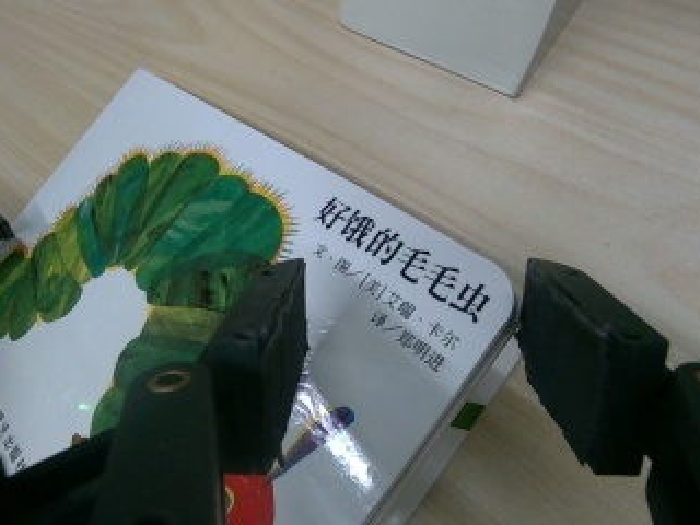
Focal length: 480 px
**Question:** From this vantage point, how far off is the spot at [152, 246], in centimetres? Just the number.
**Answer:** 18.5

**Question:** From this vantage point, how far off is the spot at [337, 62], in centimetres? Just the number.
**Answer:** 18.8

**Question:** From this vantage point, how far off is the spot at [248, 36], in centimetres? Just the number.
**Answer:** 20.6

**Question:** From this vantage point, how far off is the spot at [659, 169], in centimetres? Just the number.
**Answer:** 14.2

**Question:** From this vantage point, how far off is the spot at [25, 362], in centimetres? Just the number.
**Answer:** 19.0

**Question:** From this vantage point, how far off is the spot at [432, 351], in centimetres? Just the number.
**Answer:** 13.0

